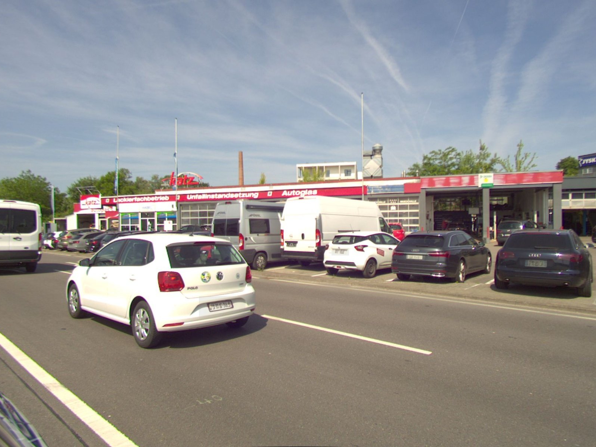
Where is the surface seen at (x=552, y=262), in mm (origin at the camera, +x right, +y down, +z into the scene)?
(5391, 799, 7868)

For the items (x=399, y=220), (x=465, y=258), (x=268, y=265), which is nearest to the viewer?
(x=268, y=265)

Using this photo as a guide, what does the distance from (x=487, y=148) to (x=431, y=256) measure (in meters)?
42.5

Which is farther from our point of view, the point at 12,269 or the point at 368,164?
the point at 368,164

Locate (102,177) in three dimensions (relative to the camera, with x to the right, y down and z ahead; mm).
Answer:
(-35015, -7978, 66703)

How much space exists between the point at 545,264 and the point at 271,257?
6375 millimetres

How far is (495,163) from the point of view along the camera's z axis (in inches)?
1766

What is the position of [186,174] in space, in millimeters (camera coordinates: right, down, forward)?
(-13250, -5669, 44220)

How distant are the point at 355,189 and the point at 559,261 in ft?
78.5

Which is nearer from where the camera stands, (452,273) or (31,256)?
(452,273)

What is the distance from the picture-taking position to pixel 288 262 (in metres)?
4.69

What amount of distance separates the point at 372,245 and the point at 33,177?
81371mm

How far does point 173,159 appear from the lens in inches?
1529

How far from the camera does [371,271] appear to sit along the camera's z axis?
11.9m

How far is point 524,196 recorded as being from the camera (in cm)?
3687

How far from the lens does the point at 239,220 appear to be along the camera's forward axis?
1401 centimetres

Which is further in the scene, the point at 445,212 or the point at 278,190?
the point at 445,212

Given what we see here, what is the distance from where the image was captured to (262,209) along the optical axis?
14729 mm

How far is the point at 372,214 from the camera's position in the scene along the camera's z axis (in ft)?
53.7

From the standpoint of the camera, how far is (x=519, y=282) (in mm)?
8237

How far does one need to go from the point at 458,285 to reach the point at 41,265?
1289 cm

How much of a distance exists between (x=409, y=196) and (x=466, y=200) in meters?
17.9

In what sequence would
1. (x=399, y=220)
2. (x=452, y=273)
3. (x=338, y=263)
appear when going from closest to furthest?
(x=452, y=273)
(x=338, y=263)
(x=399, y=220)
